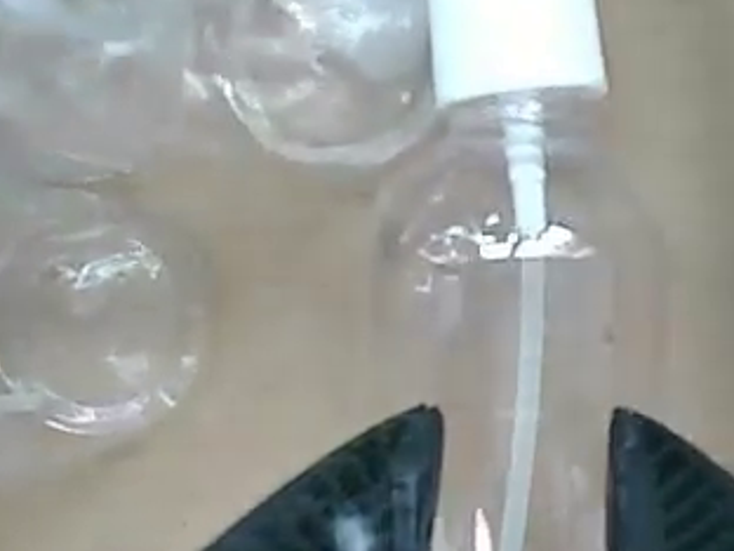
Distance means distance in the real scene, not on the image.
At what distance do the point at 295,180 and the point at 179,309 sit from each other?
0.028 m

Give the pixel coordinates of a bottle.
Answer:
(518, 271)

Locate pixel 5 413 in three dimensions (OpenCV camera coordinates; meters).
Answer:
(-0.058, 0.022, 0.188)

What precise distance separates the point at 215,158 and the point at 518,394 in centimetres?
6.1

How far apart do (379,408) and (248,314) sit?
2.6cm

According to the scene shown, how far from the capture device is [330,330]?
0.556 ft

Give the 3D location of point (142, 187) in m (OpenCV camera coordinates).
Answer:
(-0.035, -0.014, 0.178)

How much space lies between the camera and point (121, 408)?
18.1 centimetres

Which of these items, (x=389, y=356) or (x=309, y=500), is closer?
(x=309, y=500)

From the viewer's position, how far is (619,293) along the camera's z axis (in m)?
0.154

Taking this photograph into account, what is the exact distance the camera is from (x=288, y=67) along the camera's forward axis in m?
0.169

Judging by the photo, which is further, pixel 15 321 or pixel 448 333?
pixel 15 321

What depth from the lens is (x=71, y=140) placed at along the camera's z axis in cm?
18.0

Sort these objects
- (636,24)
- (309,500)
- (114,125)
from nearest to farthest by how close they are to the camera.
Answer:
(309,500) → (636,24) → (114,125)

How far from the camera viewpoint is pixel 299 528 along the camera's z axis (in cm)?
10.8

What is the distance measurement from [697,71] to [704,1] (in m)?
0.010

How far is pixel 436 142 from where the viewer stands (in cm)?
16.2

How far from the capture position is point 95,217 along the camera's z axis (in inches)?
7.13
